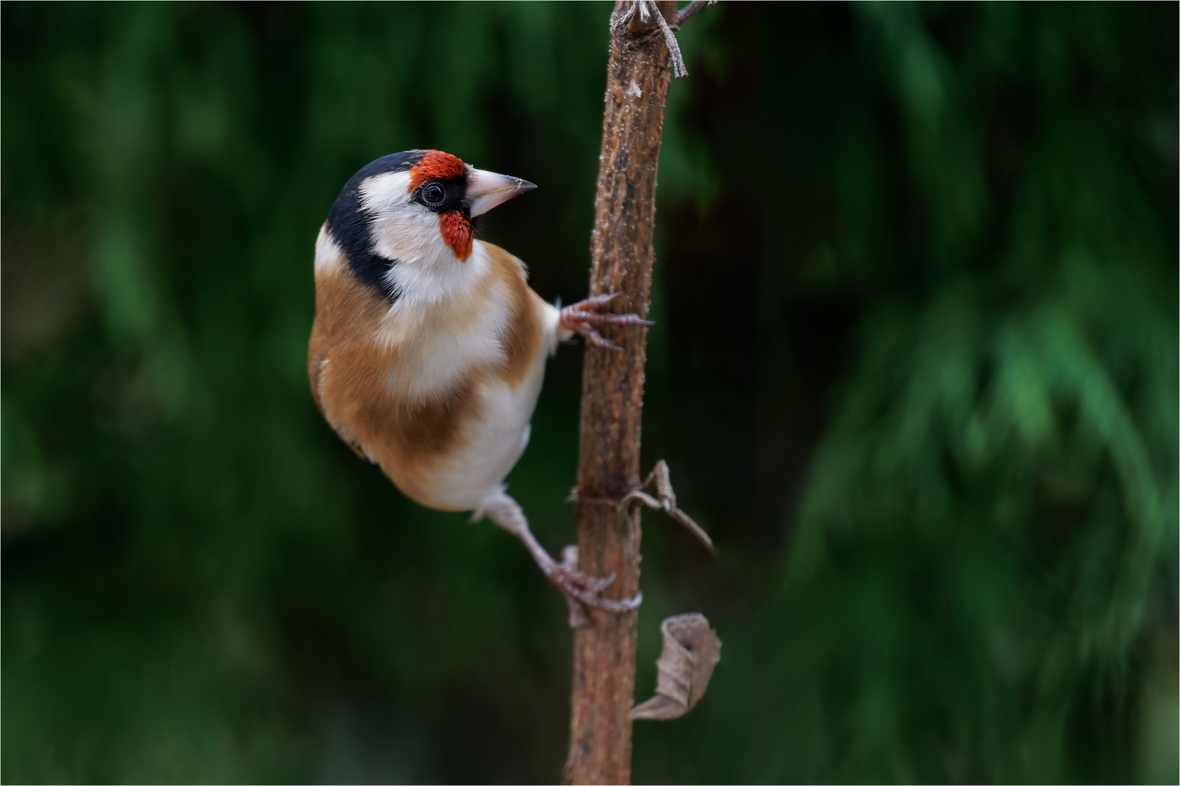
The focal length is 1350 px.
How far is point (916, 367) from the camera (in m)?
0.280
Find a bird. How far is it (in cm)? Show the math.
Pixel: (439, 340)
Edges: (375, 161), (574, 602)
Apparent size = sqrt((574 - 375)^2 + (602 - 161)^2) = 484 px
True size: about 7.3 cm
Distance = focal length * true size / apparent size = 1350 * 7.3 / 484 = 20.4 cm
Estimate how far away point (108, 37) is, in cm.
28.0
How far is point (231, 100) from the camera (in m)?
0.281
